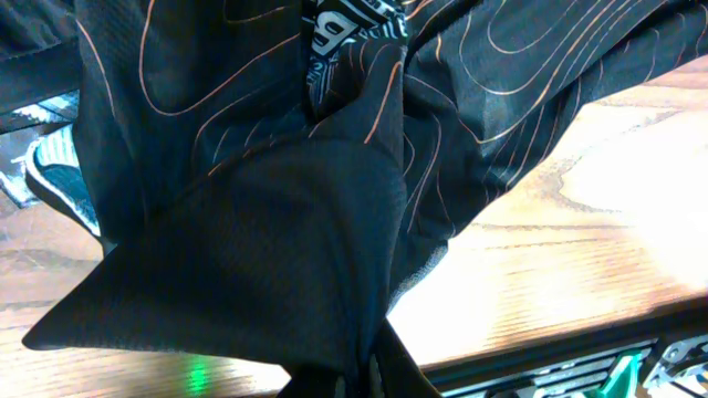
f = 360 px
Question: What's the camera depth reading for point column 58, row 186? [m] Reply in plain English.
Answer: Estimated at 0.137 m.

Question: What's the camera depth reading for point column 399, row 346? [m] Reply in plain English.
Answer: I'd estimate 0.070 m.

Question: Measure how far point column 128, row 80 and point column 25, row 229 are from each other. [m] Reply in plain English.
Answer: That's roughly 0.090 m.

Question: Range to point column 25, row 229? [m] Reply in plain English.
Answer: Roughly 0.155 m.

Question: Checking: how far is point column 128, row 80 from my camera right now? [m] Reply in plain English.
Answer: Somewhere near 0.126 m.

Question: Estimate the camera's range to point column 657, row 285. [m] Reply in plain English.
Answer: The depth is 0.315 m.

